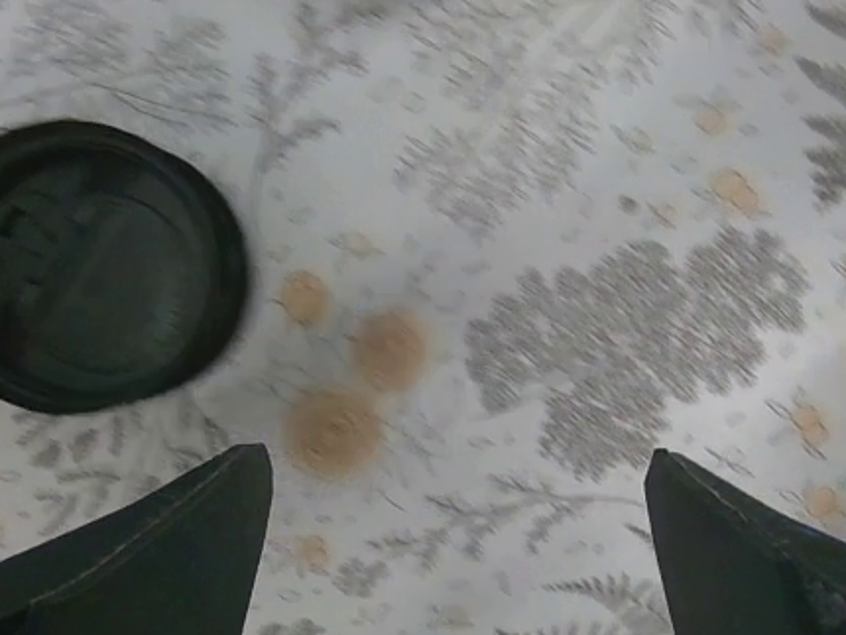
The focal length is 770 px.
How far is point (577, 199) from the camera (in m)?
0.285
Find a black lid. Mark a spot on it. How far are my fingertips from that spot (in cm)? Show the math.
Where the fingertips would meet: pixel (457, 466), depth ~ 14.9 cm
Black lid: pixel (83, 262), depth ~ 25.6 cm
Ahead = object depth - fingertip depth = 25.6 - 14.9 = 10.7 cm
Right of the fingertips ~ -12.6 cm
Down from the fingertips ~ -5.5 cm
Straight-line distance = sqrt(ahead**2 + right**2 + down**2) = sqrt(10.7**2 + (-12.6)**2 + (-5.5)**2) = 17.4 cm
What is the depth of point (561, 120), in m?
0.279
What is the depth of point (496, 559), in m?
0.319
